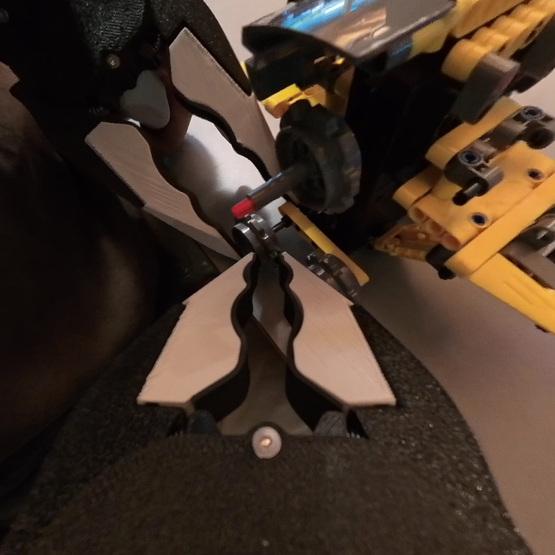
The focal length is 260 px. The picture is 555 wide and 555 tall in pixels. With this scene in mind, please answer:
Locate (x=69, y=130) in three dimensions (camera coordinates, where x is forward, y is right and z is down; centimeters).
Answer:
(12.6, -10.4, -7.3)

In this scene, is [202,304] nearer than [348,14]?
No

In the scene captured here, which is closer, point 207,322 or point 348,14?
point 348,14

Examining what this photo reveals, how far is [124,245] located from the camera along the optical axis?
22.3cm

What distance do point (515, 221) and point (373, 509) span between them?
0.341 ft

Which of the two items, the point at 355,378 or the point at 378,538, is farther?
the point at 355,378

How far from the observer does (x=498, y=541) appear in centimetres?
4.3

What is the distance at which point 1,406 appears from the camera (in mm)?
137

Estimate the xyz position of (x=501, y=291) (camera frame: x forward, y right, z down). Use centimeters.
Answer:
(8.7, 7.4, 0.5)

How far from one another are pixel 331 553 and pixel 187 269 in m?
0.20

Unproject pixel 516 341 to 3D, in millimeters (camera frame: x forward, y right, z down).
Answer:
(146, 133, 36)

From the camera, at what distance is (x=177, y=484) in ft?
0.15

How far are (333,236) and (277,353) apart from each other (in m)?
0.08

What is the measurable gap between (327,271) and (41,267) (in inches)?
7.21

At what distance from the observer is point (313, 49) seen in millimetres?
80

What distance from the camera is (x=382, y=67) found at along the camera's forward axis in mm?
63

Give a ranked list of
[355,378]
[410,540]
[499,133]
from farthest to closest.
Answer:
1. [499,133]
2. [355,378]
3. [410,540]

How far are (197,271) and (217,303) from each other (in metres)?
0.12

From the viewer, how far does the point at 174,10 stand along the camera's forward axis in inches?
4.74

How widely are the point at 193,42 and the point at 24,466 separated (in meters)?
0.29

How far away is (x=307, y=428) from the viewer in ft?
0.46

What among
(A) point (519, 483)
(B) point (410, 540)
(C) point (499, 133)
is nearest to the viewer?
(B) point (410, 540)

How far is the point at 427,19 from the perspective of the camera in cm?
4.9
